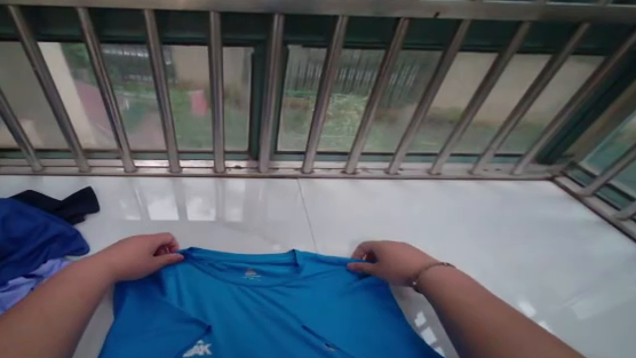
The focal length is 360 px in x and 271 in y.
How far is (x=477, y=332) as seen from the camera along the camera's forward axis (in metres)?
0.370

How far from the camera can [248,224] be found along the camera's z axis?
0.971 m

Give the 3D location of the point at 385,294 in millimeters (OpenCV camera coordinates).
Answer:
(100, 236, 551)

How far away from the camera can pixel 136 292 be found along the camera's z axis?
0.464 meters

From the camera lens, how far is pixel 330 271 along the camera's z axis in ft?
1.899

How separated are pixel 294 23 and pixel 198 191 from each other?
508 mm

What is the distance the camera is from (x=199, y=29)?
1.986 ft

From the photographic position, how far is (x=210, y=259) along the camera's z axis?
54.6 cm

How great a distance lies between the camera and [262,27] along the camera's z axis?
2.041ft

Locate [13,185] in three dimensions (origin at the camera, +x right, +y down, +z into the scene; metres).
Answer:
(-0.651, 0.014, 0.657)

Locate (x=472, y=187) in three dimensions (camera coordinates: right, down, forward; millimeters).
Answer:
(359, 34, 935)

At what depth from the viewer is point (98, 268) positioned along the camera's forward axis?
374 millimetres

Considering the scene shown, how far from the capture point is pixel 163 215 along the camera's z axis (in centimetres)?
87.6

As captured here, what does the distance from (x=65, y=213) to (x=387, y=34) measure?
710 millimetres

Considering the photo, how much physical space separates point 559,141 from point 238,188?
763 millimetres
